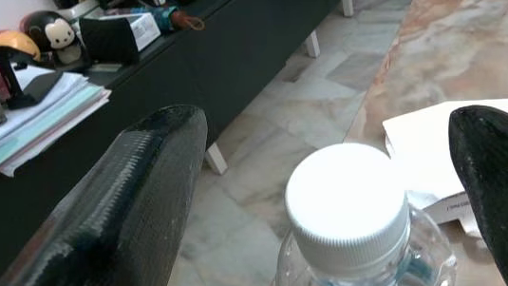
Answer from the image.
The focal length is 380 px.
Using a camera-centered coordinate system with x right, y down, z forward, where is the white-capped bottle, in cm?
[1.3, 3.6, 8.1]
